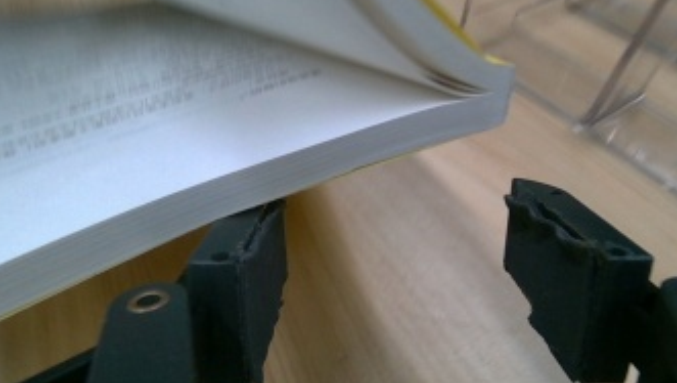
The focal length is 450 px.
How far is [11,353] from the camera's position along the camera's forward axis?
13.3cm

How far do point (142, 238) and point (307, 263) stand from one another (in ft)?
0.251

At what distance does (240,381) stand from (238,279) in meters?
0.017

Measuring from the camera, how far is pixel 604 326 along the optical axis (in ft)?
0.228

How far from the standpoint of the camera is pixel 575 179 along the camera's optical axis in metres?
0.181

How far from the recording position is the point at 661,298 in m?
0.062

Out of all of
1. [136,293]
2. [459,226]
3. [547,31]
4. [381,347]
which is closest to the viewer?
[136,293]

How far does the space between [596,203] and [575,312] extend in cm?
12.0

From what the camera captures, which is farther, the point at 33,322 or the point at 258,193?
the point at 33,322

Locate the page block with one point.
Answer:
(183,150)

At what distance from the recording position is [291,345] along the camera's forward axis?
13.6cm

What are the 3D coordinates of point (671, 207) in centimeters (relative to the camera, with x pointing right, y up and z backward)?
(13.6, -0.7, -17.3)

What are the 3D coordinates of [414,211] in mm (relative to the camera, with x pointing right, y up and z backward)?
(29, -8, -169)

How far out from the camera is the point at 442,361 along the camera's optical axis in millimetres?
134

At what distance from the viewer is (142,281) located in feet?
0.461

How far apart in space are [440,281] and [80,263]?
108 millimetres

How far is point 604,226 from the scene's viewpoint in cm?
7.6

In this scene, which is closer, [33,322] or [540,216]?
[540,216]
